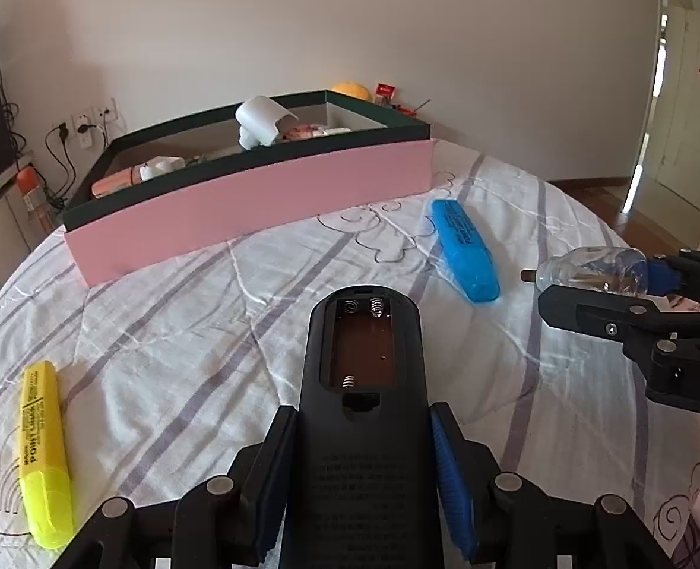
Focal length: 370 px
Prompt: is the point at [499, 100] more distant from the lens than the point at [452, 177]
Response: yes

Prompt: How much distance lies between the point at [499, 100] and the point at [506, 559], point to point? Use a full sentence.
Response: The estimated distance from the point at [506, 559] to the point at [499, 100] is 195.7 cm.

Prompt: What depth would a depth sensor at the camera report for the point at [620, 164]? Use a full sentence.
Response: From the viewpoint of this photo, the point at [620, 164] is 226.5 cm away.

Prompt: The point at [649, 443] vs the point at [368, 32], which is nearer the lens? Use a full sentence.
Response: The nearer to the camera, of the point at [649, 443] and the point at [368, 32], is the point at [649, 443].

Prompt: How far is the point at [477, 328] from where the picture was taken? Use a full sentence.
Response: The z-distance from the camera to the point at [477, 328] is 17.0 cm.

